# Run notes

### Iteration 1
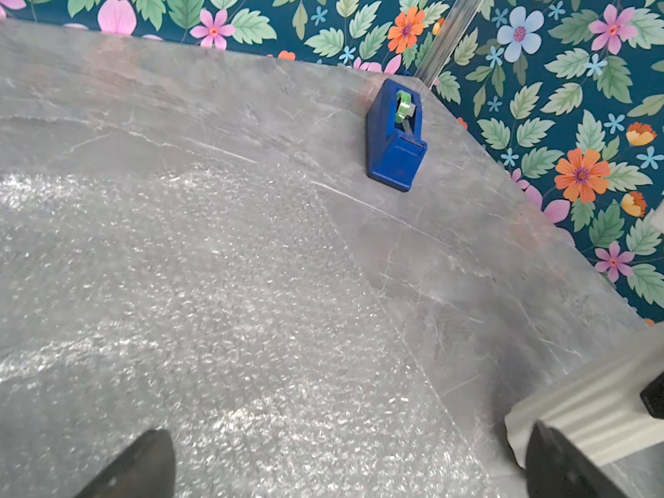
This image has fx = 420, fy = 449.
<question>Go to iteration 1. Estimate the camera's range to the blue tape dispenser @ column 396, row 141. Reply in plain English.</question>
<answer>Maybe 49.5 cm.</answer>
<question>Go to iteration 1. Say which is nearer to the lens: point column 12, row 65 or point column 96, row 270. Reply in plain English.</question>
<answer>Point column 96, row 270 is closest.</answer>

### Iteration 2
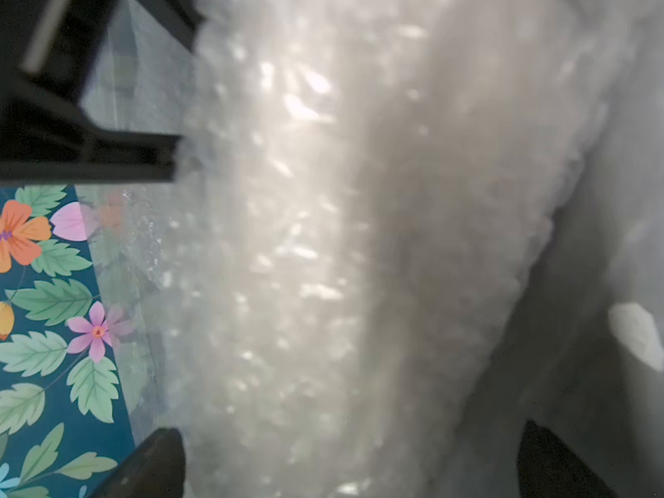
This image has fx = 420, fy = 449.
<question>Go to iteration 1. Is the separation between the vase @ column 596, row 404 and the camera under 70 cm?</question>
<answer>yes</answer>

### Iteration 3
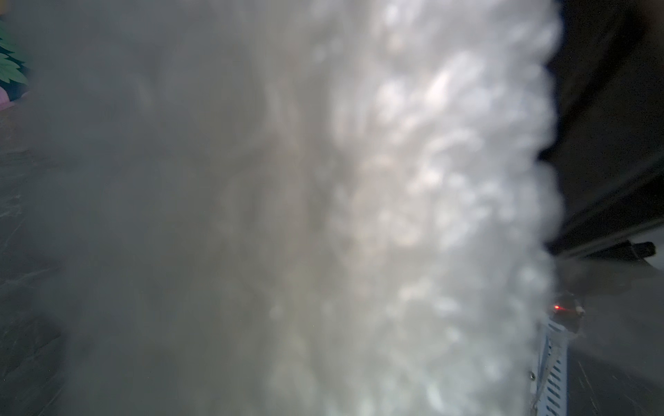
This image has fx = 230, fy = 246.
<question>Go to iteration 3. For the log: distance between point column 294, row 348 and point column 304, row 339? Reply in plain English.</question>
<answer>Looks like 0.5 cm.</answer>

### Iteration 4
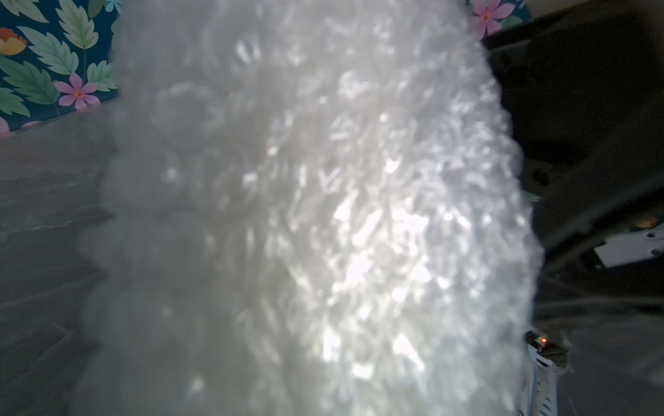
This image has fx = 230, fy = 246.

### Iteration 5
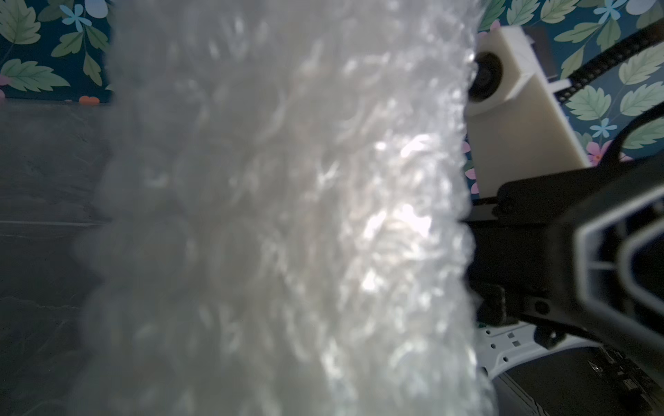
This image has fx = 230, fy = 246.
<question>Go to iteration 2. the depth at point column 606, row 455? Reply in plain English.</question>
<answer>The depth is 9.3 cm.</answer>

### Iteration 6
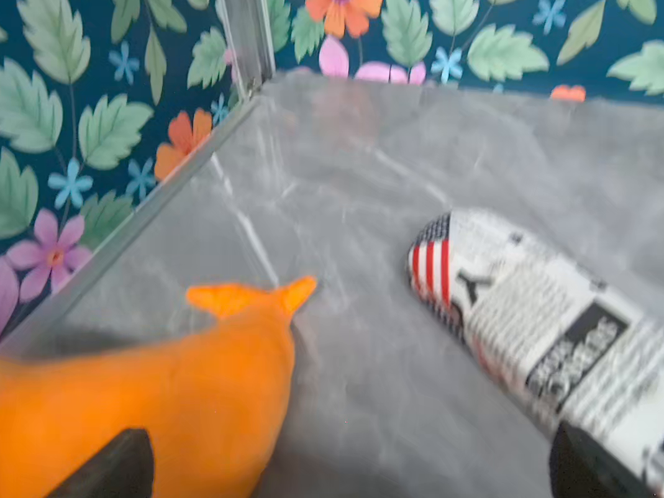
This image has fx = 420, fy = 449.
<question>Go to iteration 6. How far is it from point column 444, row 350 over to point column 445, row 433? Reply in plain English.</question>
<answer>approx 3.9 cm</answer>
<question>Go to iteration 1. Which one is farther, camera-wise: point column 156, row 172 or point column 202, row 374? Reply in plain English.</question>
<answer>That would be point column 156, row 172.</answer>
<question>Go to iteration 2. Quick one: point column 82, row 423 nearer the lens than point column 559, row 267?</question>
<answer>no</answer>
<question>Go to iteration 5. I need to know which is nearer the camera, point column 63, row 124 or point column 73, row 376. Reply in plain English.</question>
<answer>Point column 73, row 376 is closer to the camera.</answer>
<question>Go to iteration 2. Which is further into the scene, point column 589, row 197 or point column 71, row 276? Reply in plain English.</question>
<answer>The more distant is point column 71, row 276.</answer>
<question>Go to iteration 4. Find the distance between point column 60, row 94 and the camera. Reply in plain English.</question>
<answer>That's 39.0 cm.</answer>
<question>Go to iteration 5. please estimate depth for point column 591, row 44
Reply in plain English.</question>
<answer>About 41.9 cm from the camera.</answer>
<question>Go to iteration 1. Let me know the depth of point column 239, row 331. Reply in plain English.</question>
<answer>32.4 cm from the camera.</answer>
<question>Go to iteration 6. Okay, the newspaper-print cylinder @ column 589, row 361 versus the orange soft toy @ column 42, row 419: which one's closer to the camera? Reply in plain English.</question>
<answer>The closer one is the orange soft toy.</answer>
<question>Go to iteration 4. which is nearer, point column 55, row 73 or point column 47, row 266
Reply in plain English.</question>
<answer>Looks like point column 47, row 266.</answer>
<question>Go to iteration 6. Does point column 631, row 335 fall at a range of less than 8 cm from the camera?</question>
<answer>no</answer>
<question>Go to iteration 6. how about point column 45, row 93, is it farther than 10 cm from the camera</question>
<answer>yes</answer>
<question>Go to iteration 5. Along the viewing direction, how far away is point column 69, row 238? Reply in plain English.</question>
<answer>I'd estimate 28.5 cm.</answer>
